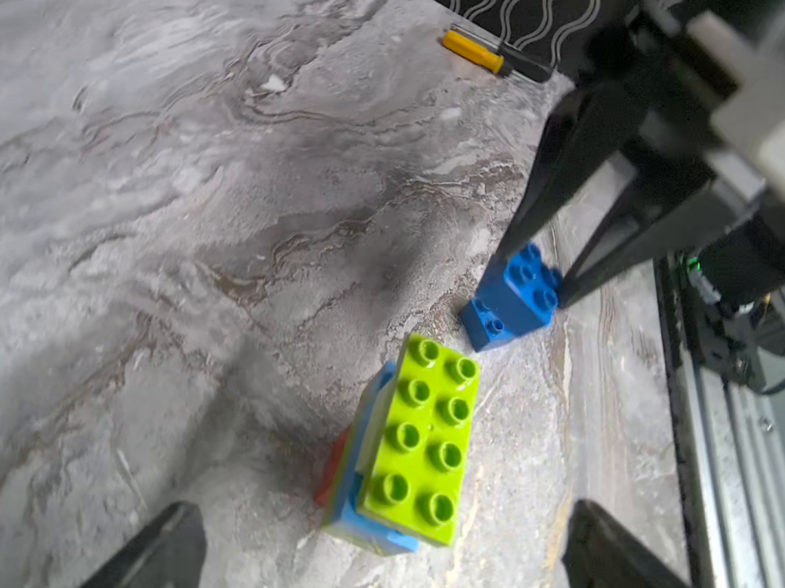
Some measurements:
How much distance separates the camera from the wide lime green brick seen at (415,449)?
14.8 centimetres
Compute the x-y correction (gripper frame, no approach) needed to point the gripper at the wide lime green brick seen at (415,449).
right: 1.0 centimetres, down: 2.7 centimetres
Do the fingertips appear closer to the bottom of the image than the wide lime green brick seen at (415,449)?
yes
